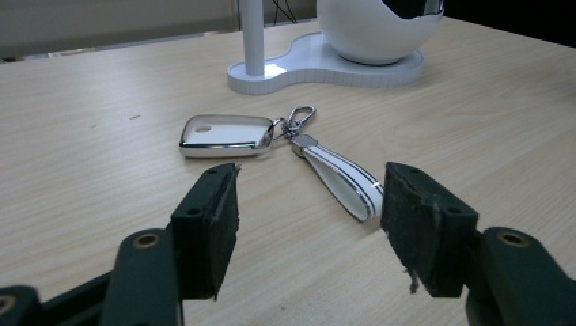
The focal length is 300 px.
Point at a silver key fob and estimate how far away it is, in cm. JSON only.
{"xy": [219, 136], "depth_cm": 21.3}
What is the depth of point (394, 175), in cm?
9.2
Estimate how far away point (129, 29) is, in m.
1.310
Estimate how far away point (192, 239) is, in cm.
7.0
